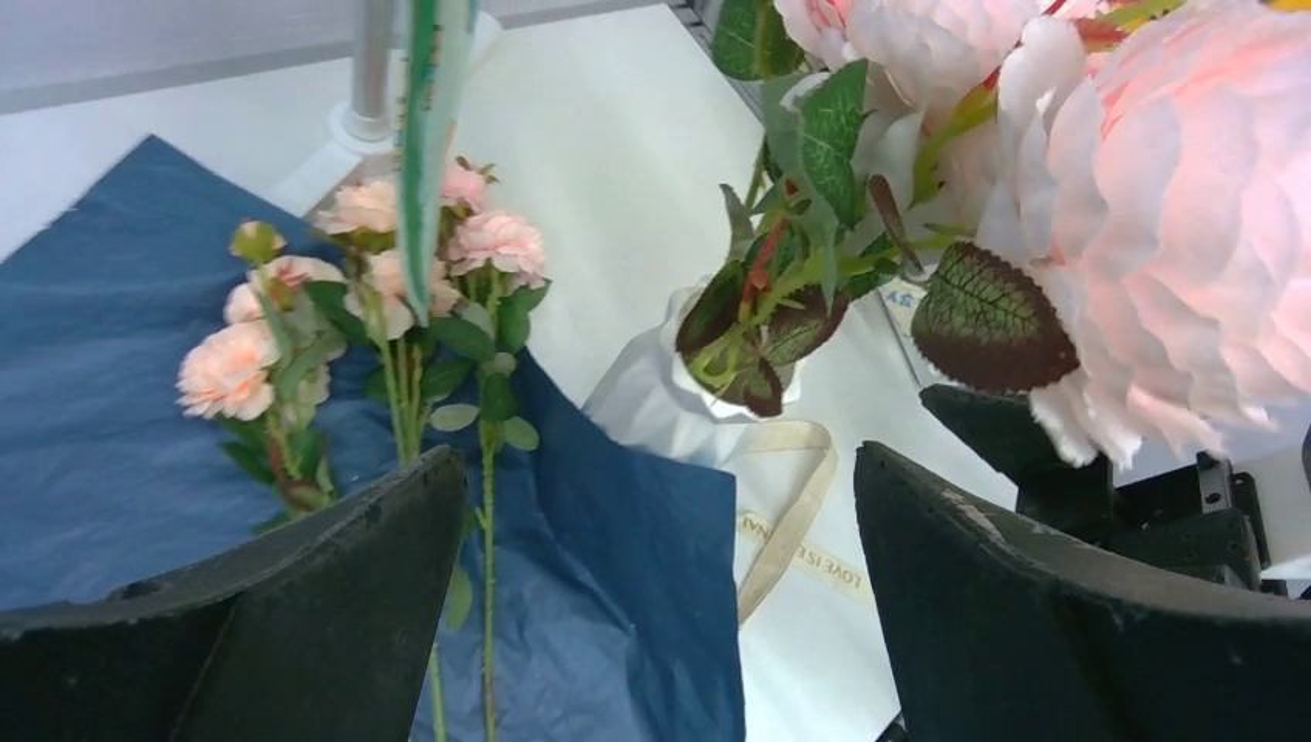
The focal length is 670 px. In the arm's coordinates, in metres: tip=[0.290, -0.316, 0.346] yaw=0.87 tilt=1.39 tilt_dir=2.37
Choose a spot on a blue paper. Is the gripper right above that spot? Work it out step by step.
Blue paper: at (129, 501)
Going straight down, the gripper lands at: (483, 635)
Error right in the image ≈ -0.209 m
Error up in the image ≈ 0.065 m
Image right, in the arm's axes = (cos(yaw), sin(yaw)) = (cos(0.87), sin(0.87)) = (0.645, 0.764)
Image up, in the arm's axes = (-sin(yaw), cos(yaw)) = (-0.764, 0.645)
Move = error right × image right + error up × image up = -0.209 × (0.645, 0.764) + 0.065 × (-0.764, 0.645) = (-0.184, -0.118) m
Target = tip + move = (0.290, -0.316) + (-0.184, -0.118) = (0.106, -0.434) m
Distance to move = √((-0.184)² + (-0.118)²) = 0.219 m
Lined up (within 0.02 m)? 0.219 ≥ 0.02, so no
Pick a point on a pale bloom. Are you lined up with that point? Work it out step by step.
Pale bloom: at (224, 387)
Going straight down, the gripper lands at: (483, 635)
Error right in the image ≈ -0.168 m
Error up in the image ≈ 0.125 m
Image right, in the arm's axes = (cos(yaw), sin(yaw)) = (cos(0.87), sin(0.87)) = (0.645, 0.764)
Image up, in the arm's axes = (-sin(yaw), cos(yaw)) = (-0.764, 0.645)
Move = error right × image right + error up × image up = -0.168 × (0.645, 0.764) + 0.125 × (-0.764, 0.645) = (-0.204, -0.048) m
Target = tip + move = (0.290, -0.316) + (-0.204, -0.048) = (0.086, -0.364) m
Distance to move = √((-0.204)² + (-0.048)²) = 0.210 m
Lined up (within 0.02 m)? 0.210 ≥ 0.02, so no
